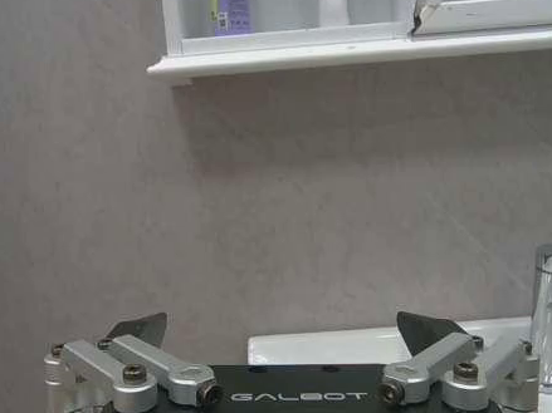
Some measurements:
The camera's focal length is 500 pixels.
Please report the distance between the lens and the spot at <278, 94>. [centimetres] 66.8 cm
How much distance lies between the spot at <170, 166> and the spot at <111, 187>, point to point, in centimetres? 9.1 cm
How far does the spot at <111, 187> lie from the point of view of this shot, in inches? 27.2 in
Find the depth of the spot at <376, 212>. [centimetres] 69.6 cm
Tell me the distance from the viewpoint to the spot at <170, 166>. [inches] 26.9 in
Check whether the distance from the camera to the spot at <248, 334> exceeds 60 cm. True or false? true
